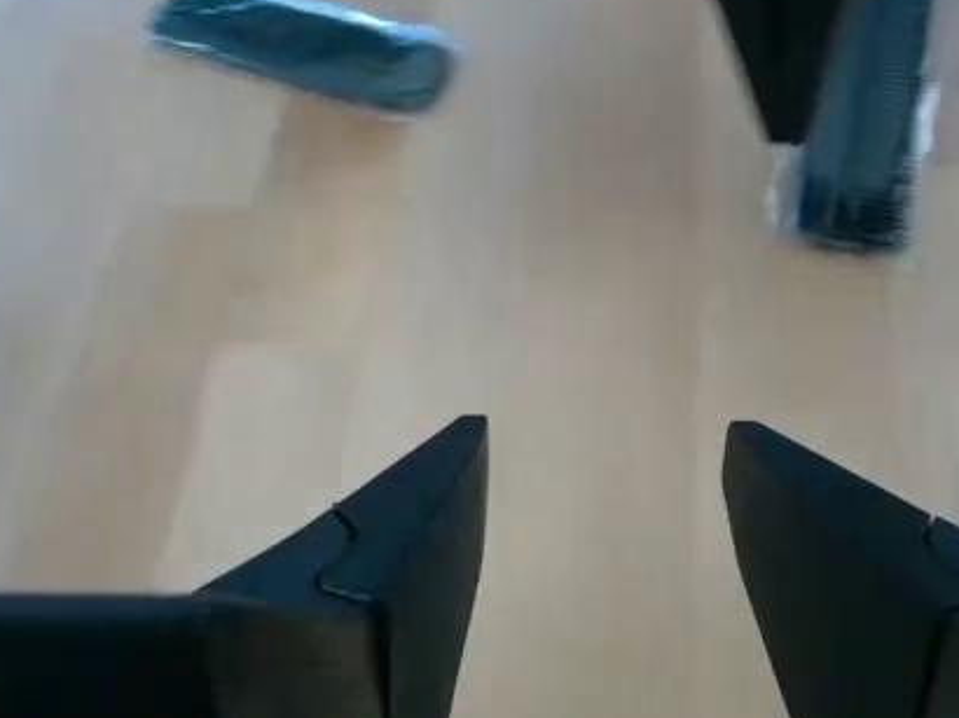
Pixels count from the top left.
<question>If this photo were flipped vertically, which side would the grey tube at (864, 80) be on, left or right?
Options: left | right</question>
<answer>right</answer>
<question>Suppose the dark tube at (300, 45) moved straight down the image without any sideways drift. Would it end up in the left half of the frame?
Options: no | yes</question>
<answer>yes</answer>
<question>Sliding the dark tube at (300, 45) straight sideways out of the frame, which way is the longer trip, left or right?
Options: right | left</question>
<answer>right</answer>
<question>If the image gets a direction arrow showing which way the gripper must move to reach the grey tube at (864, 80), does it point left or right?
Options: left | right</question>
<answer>right</answer>
